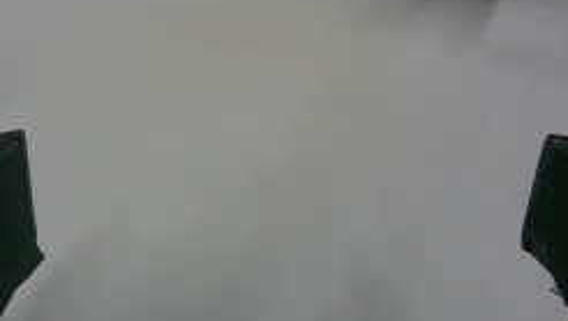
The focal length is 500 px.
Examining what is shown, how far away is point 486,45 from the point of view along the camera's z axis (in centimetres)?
28.9

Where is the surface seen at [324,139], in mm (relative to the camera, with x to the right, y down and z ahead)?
(17, -10, 228)

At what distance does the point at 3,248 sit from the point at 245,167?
13.9 centimetres

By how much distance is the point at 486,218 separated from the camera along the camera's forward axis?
20.8cm

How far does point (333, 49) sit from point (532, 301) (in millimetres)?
153

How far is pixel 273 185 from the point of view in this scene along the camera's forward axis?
0.208m

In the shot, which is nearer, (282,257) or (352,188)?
(282,257)

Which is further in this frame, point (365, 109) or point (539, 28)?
point (539, 28)

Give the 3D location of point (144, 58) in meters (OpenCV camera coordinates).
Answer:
(-0.074, -0.053, 0.255)

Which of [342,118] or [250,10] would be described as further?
[250,10]

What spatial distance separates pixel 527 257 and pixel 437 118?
7.5 cm

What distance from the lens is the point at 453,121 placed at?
9.63 inches

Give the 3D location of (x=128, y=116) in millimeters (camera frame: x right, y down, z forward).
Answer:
(-72, -20, 226)

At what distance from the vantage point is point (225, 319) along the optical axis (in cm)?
16.8

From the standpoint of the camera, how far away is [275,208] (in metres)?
0.200

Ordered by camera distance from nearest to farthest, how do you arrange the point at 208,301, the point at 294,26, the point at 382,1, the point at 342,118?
the point at 208,301 < the point at 342,118 < the point at 294,26 < the point at 382,1

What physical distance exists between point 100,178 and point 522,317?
0.535 feet

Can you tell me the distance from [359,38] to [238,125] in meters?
0.099

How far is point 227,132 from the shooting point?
225 mm

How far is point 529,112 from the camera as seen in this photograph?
0.832 feet

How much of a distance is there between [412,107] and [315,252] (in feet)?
0.323

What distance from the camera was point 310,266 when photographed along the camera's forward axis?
0.606 feet

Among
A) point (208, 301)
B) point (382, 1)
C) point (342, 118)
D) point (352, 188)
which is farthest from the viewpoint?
point (382, 1)
